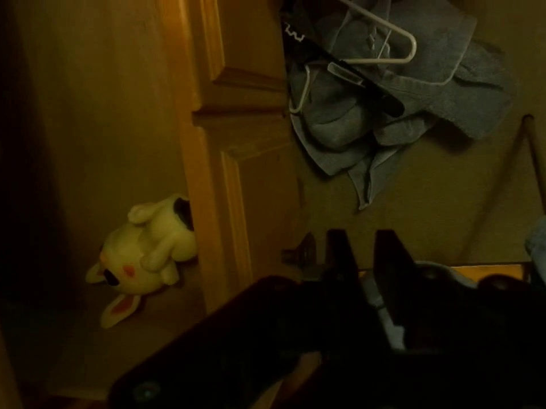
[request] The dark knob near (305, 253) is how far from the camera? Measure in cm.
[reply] 26.8
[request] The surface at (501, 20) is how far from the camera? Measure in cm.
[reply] 74.8
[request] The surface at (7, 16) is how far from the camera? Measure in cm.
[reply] 35.4
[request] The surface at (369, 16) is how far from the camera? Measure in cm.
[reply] 66.1
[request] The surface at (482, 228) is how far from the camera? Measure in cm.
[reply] 84.2
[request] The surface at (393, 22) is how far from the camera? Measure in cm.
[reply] 67.9
